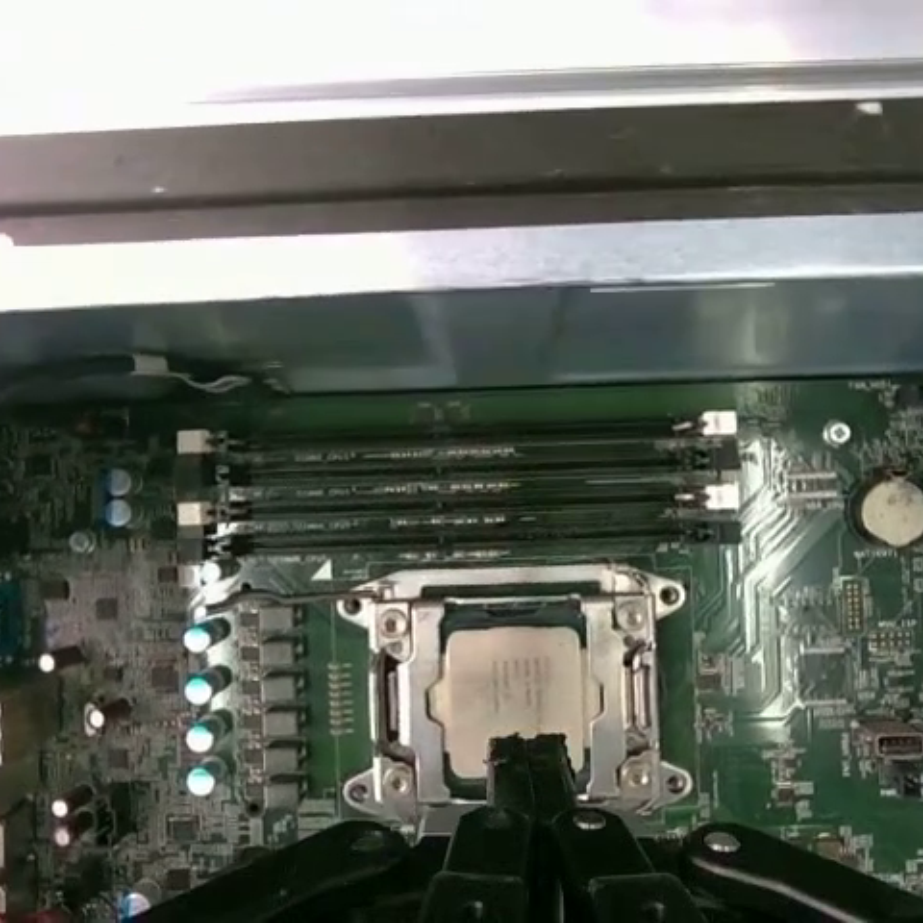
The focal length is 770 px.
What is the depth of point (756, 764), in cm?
22.5
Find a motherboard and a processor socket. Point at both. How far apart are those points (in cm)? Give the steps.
Motherboard: at (224, 581), depth ≈ 22.8 cm
Processor socket: at (485, 652), depth ≈ 21.9 cm
Difference across the image ≈ 8.1 cm
Depth difference = 22.8 − 21.9 = 0.9 cm
Distance = √(difference across the image² + depth difference²) = √(8.1² + 0.9²) = 8.1 cm
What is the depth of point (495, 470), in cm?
22.7
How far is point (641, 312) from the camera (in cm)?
14.2
